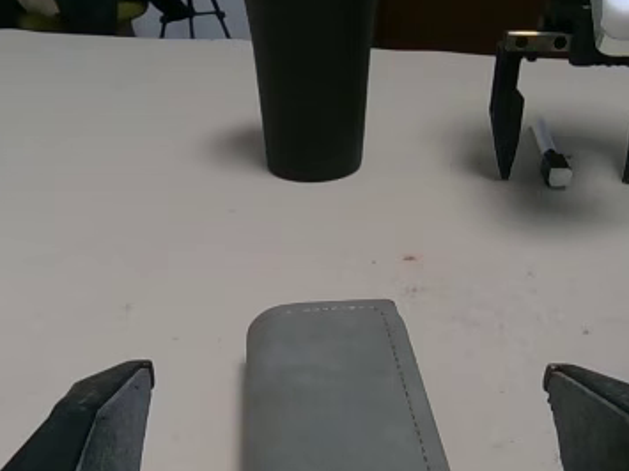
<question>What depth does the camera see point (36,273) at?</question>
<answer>Close to 0.334 meters.</answer>
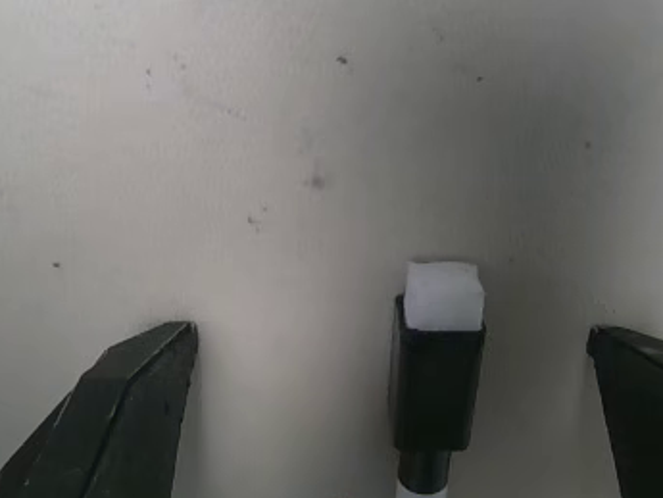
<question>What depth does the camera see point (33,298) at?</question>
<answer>Close to 0.116 meters.</answer>
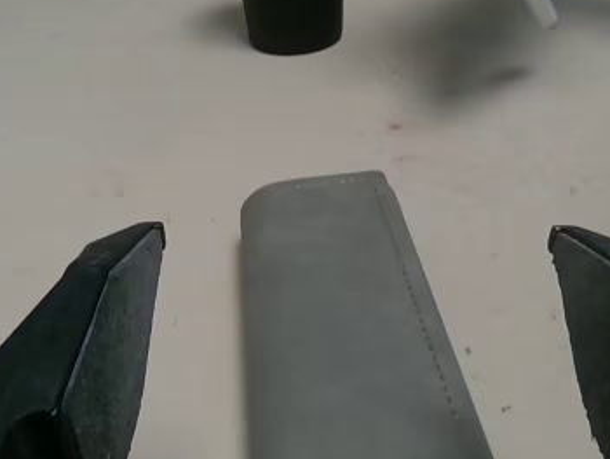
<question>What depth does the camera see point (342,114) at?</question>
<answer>Close to 0.346 meters.</answer>
